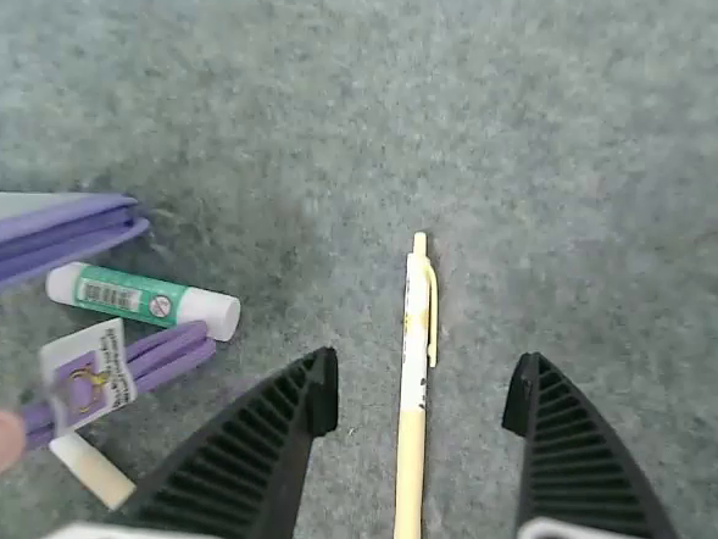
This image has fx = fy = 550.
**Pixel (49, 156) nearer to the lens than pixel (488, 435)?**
no

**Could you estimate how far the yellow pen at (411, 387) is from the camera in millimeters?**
230 mm

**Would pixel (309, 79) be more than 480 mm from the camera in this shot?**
no

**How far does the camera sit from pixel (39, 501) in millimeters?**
241 mm

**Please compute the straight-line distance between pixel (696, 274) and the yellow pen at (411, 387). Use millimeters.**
136 mm

